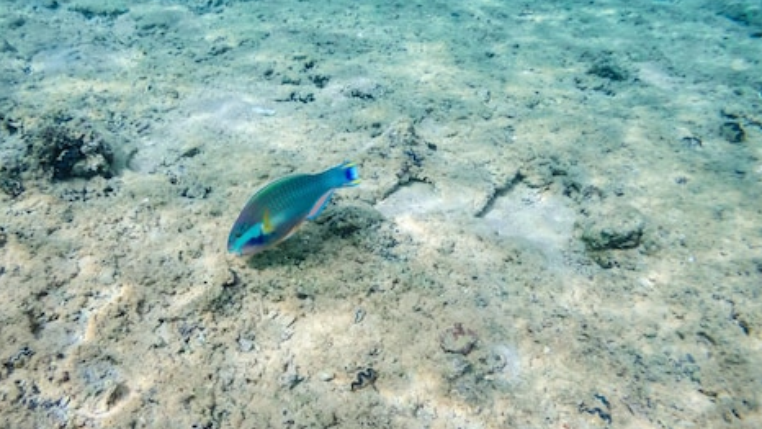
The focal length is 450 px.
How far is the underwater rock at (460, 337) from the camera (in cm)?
254.3
